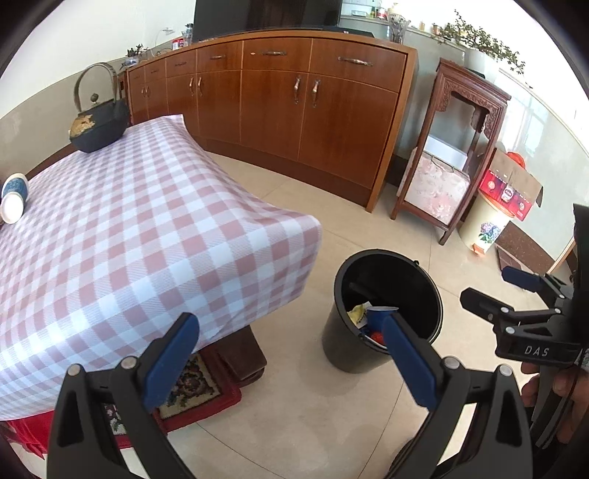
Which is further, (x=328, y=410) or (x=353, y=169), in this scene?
(x=353, y=169)

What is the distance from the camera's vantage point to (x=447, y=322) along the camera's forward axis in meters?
0.61

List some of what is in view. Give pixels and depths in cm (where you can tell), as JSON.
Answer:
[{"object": "black teapot", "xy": [98, 127]}, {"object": "wooden sideboard", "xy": [276, 107], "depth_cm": 90.4}, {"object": "bucket", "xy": [342, 346], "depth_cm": 41.6}, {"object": "table", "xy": [147, 228], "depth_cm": 15.0}]

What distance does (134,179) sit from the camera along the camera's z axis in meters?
0.20

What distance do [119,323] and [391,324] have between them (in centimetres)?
16.4

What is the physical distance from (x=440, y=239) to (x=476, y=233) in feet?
0.80

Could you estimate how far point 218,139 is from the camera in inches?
47.75

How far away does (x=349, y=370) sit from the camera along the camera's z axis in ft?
1.57

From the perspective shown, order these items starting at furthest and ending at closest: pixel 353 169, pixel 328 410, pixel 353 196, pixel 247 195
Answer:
pixel 353 196 > pixel 353 169 > pixel 328 410 > pixel 247 195

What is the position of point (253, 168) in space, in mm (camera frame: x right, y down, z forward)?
(-192, -455, 1179)

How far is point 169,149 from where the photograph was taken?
25.9 centimetres

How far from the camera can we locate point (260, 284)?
0.589 feet

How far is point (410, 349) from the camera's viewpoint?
76 mm

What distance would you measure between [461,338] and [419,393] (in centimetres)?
78.9

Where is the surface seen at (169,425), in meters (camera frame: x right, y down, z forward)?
(-0.233, 0.342, 0.295)

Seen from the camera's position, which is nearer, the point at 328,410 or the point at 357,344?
the point at 357,344

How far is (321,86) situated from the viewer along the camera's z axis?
2.433 feet

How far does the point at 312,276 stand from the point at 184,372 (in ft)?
1.55
